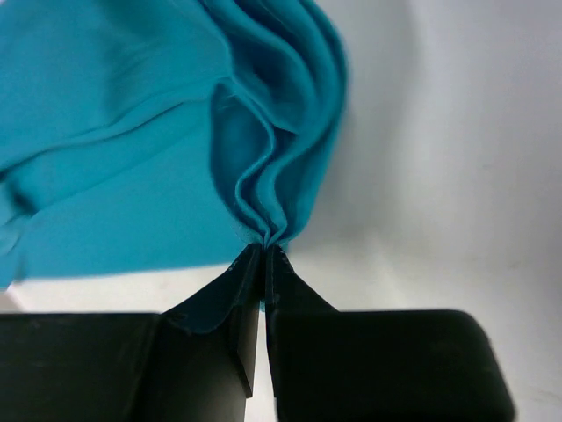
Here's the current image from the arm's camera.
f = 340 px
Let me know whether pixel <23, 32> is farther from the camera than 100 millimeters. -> Yep.
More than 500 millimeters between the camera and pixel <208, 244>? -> Nope.
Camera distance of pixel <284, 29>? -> 170 millimeters.
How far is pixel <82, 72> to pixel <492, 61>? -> 249 millimeters.
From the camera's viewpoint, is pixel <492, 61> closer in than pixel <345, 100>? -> Yep.
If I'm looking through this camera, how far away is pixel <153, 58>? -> 213 millimeters.
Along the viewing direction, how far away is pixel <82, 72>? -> 238 millimeters.
